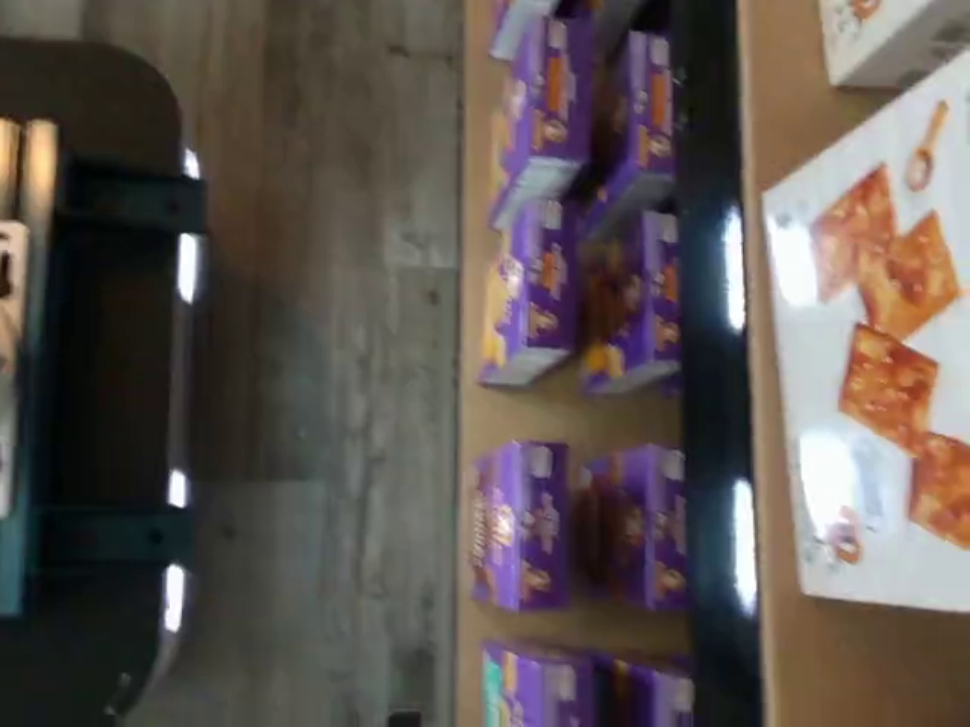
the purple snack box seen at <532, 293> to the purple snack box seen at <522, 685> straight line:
33.2 cm
